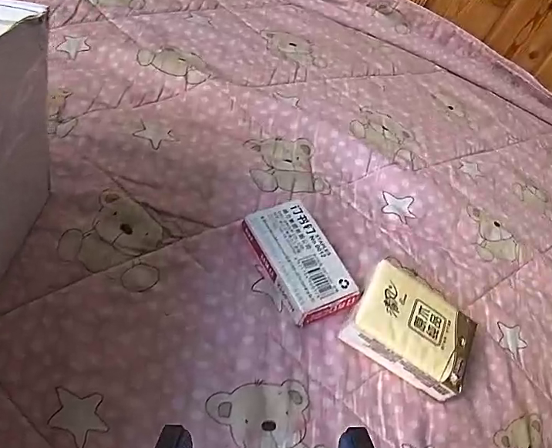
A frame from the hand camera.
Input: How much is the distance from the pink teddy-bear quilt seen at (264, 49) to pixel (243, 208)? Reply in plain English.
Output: Around 0.199 m, point to point.
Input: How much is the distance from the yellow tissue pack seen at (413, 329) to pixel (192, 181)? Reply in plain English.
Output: Around 0.157 m, point to point.
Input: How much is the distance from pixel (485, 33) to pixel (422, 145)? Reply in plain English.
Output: Around 0.261 m, point to point.
